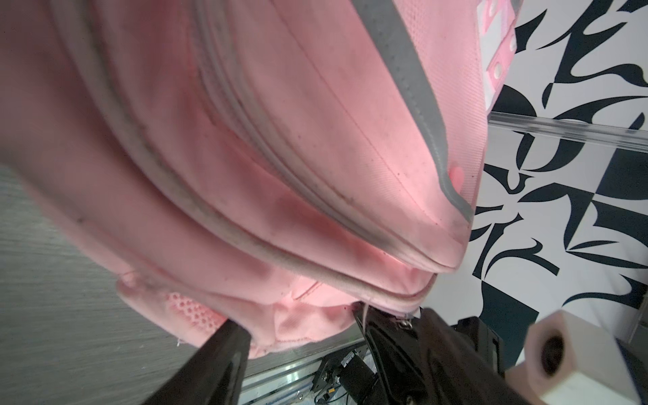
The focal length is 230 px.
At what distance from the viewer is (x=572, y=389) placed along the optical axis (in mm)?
99

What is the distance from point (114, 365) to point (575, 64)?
881mm

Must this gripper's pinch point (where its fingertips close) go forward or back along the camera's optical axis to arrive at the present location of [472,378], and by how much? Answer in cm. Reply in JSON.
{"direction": "back", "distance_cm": 3.3}

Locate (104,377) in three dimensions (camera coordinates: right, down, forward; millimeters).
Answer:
(-172, 130, 171)

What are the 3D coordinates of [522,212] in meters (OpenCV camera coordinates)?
(0.559, 0.052, 0.664)

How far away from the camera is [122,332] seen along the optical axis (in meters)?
0.170

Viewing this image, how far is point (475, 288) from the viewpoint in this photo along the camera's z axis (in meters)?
0.670

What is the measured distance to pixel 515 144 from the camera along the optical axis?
72.2 centimetres

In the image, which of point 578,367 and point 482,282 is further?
point 482,282

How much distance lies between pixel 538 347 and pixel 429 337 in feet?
0.287

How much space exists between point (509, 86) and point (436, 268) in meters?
0.741

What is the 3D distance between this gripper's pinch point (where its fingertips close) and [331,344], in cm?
41.2

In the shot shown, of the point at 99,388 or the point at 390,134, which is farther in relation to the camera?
the point at 99,388

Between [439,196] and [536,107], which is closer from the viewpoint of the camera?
[439,196]

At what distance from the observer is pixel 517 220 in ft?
2.178

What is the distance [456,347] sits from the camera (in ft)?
0.234

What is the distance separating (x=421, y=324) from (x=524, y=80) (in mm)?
775

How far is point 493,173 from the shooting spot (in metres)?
0.730

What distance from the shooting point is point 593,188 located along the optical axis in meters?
0.597

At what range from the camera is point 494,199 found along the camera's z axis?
0.710 meters

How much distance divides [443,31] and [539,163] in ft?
2.642

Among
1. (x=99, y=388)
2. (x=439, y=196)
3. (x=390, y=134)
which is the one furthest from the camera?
(x=99, y=388)

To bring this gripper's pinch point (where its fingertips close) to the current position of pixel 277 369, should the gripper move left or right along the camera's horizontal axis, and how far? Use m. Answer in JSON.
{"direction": "left", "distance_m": 0.080}

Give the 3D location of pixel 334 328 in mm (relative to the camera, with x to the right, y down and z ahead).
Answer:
(2, 78, 140)

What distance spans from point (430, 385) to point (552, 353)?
7.8cm

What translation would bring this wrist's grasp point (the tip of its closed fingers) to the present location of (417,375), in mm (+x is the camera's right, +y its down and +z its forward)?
(59, 65, 60)

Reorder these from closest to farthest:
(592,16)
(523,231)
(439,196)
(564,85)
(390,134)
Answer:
(390,134) → (439,196) → (592,16) → (564,85) → (523,231)
